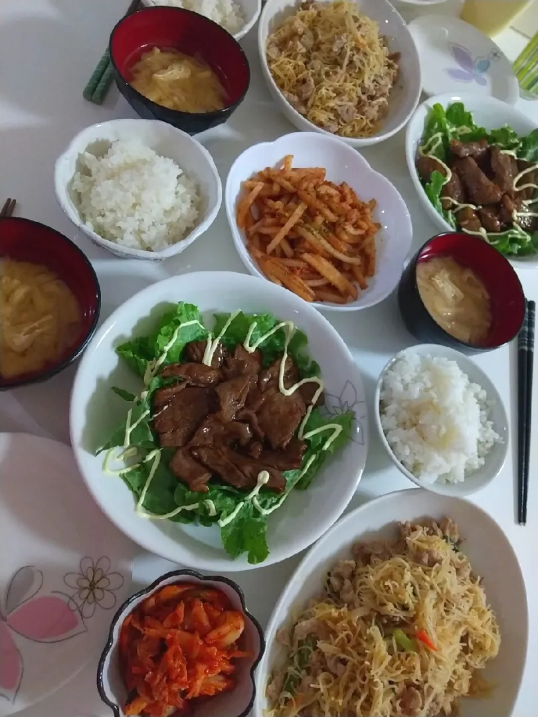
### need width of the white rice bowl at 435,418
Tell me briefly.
It measures about 10.0 centimetres.

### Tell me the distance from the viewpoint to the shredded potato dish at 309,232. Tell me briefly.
Approximately 63.8 centimetres.

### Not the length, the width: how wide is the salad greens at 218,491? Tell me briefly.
17.3 centimetres or so.

